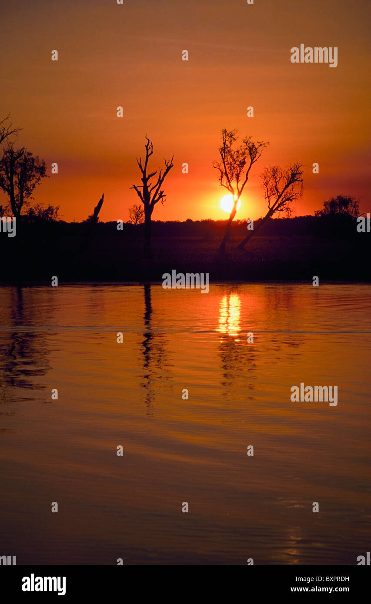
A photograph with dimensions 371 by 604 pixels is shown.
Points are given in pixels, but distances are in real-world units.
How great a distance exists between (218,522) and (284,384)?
261 inches

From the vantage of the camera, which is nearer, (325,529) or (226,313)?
(325,529)

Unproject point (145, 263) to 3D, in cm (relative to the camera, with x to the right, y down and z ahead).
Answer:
(-257, -247, 5759)

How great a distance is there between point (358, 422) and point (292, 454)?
1.94m

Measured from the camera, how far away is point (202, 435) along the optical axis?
34.3ft

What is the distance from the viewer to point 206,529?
736 cm

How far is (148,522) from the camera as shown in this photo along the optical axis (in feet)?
24.6

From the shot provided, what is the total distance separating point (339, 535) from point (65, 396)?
663 cm

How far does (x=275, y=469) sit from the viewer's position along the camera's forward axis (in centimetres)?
902

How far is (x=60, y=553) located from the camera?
6.88m

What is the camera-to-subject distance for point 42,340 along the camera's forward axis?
20844mm

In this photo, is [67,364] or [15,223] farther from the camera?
[15,223]

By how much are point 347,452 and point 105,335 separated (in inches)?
490

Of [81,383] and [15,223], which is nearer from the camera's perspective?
[81,383]

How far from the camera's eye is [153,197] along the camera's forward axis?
62875mm

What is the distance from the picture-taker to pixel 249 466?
359 inches

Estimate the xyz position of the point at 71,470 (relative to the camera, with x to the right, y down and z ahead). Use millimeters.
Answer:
(-1161, 1721, 9031)

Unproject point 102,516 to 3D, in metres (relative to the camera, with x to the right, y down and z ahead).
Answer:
(-0.71, 1.85, 7.64)

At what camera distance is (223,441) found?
401 inches

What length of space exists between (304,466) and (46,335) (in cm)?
1359

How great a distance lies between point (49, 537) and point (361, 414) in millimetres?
5653

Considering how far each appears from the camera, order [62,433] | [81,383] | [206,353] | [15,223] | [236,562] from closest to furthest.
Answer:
1. [236,562]
2. [62,433]
3. [81,383]
4. [206,353]
5. [15,223]

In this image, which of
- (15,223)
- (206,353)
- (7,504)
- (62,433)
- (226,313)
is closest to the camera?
(7,504)
